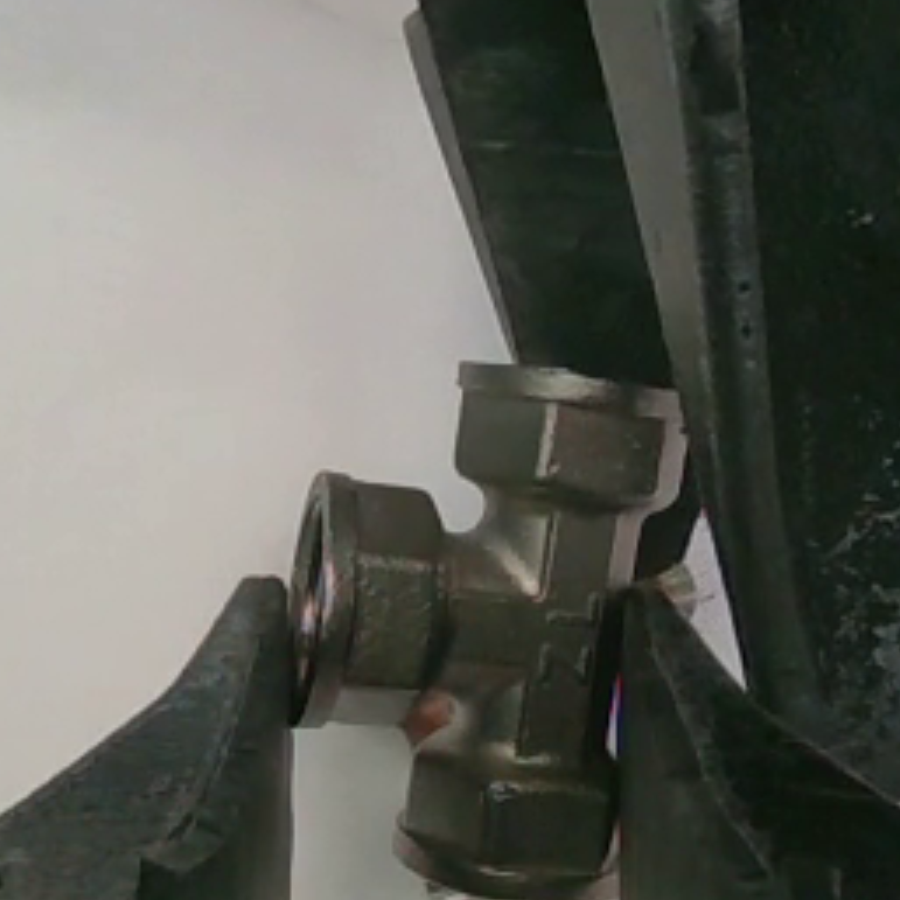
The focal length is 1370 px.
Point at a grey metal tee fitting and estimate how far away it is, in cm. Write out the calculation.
Pixel: (471, 639)
Edge pixels: (426, 876), (513, 369)
Size in pixels = sqrt((513 - 426)**2 + (876 - 369)**2) = 514 px
Physical size ~ 5.4 cm
Distance = focal length * physical size / size in pixels = 1370 * 5.4 / 514 = 14.4 cm
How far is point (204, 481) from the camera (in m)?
0.309
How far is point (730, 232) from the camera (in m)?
0.095
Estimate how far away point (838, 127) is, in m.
0.094
